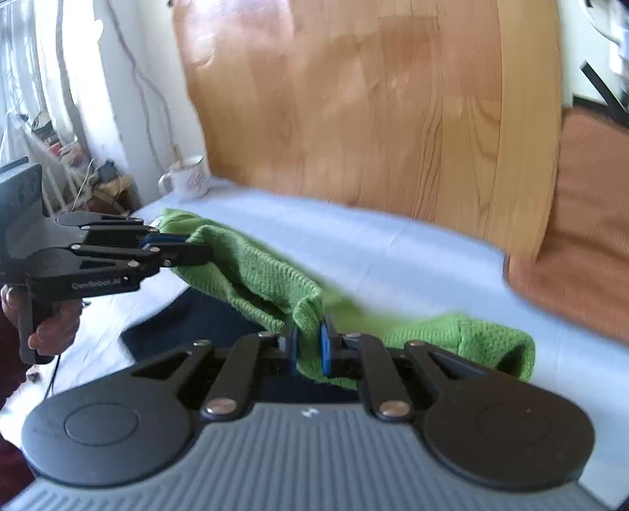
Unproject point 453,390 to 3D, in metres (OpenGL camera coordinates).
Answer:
(0.033, -0.032, -0.059)

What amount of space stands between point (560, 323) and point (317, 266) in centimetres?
34.4

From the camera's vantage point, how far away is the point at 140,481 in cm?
3.1

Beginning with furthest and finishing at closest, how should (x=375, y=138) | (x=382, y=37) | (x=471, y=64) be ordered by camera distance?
(x=375, y=138), (x=382, y=37), (x=471, y=64)

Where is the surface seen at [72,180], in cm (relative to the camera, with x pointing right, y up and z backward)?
(-81.1, 25.4, -72.7)

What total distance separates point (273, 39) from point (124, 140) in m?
0.580

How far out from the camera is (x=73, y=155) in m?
0.739

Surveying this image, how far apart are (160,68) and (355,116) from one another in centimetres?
65.7

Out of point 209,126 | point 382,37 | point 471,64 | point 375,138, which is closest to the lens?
point 471,64

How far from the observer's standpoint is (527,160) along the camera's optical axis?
306 mm

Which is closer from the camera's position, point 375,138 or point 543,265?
point 543,265

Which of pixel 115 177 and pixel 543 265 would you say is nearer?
pixel 543 265

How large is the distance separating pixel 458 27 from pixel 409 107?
15.4 centimetres

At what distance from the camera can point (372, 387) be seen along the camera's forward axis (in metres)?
0.064

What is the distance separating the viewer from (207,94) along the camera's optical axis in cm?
62.8

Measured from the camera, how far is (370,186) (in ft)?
1.687

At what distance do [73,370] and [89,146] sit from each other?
0.913 m

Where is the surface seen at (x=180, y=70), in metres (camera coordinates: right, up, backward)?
(-0.378, 0.532, -0.659)

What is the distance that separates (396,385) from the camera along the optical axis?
65 millimetres

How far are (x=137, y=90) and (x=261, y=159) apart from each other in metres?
0.510

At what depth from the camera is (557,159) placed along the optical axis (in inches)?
10.78

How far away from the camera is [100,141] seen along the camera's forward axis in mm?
817
